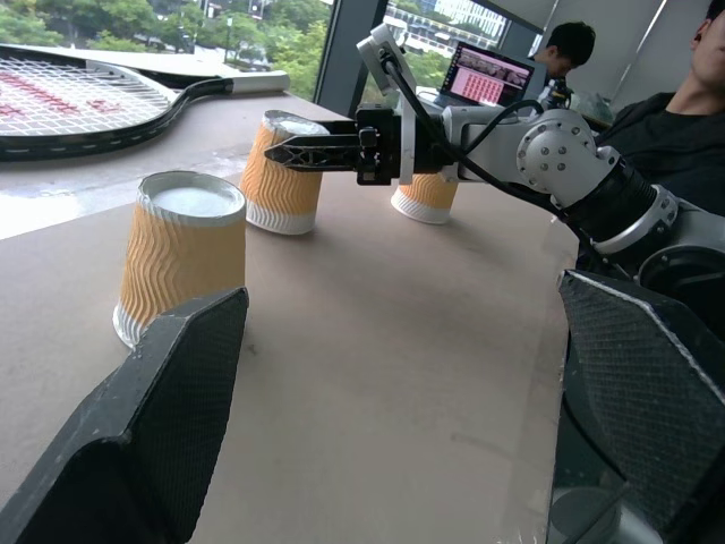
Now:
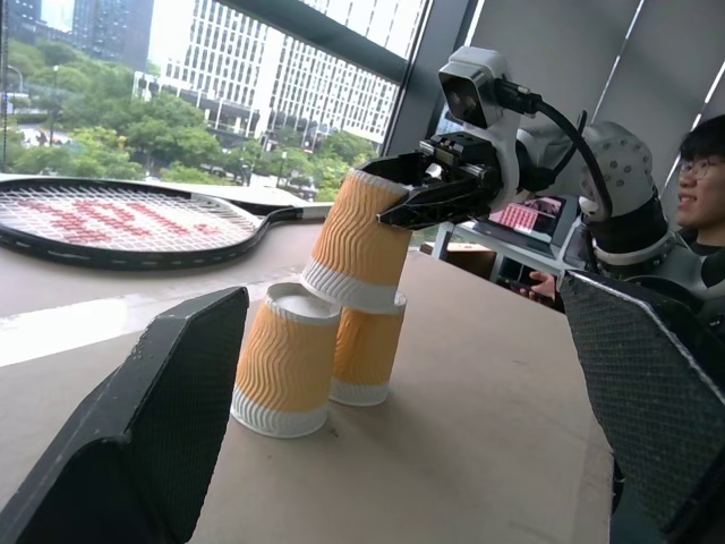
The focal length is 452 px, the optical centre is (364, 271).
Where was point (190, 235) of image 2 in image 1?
[81, 114]
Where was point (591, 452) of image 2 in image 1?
[544, 347]
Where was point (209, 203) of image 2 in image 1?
[110, 73]
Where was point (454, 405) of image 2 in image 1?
[398, 304]
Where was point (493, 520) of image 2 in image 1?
[432, 437]
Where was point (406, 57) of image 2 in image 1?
out of view
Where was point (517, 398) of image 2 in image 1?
[468, 291]
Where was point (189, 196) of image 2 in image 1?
[84, 65]
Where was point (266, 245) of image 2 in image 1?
[184, 125]
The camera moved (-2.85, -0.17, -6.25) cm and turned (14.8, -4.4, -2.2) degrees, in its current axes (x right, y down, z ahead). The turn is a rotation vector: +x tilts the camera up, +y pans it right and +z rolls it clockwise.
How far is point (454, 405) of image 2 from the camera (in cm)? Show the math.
Match in image 1: (398, 304)
Lens distortion: small
Without the rotation = (398, 304) rotated by (-14.8, 4.4, 2.2) degrees = (433, 429)
Parallax in y = 429 − 405 = 24 px
Pixels from centre = 429 − 271 = 158 px
Depth = (focal length × move down − pixels from centre × move ahead) / parallax = (452 × (-0.17) − 158 × (-6.25)) / 24 = (-76.84 − (-987.5)) / 24 = 910.66 / 24 = 37.9 cm
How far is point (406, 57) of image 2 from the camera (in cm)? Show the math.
Match in image 1: out of view, so can't triangulate
Depth ≈ 159.0 cm
